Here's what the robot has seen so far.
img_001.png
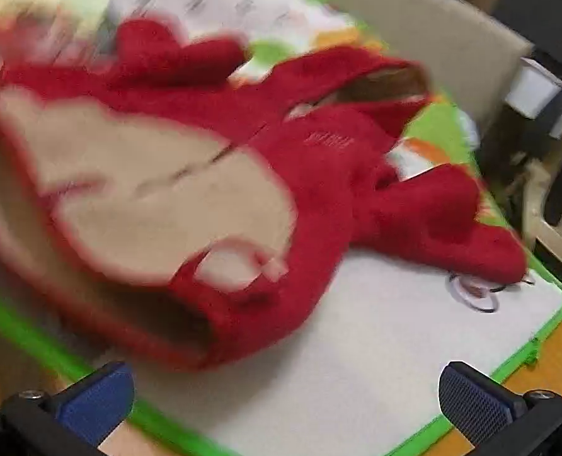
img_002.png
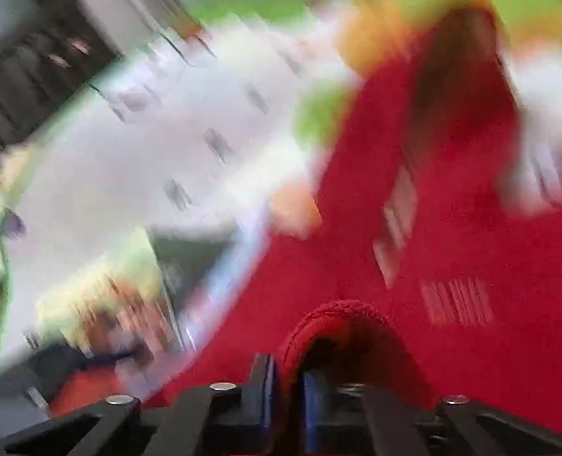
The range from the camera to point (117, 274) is 61.4 centimetres.
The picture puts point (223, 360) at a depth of 34.7 centimetres.
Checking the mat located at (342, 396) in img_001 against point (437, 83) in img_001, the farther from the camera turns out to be point (437, 83) in img_001.
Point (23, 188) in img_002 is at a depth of 72.4 centimetres.
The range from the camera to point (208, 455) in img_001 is 21.1 centimetres.
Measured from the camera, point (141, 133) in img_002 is 72.9 centimetres away.
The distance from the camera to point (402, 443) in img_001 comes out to 26.9 centimetres.
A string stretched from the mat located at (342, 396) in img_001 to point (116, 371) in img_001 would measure 20.3 centimetres.
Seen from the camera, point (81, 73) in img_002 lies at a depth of 251.2 centimetres.
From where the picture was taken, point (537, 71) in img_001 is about 137.4 centimetres away.
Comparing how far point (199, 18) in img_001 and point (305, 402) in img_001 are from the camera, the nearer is point (305, 402) in img_001.
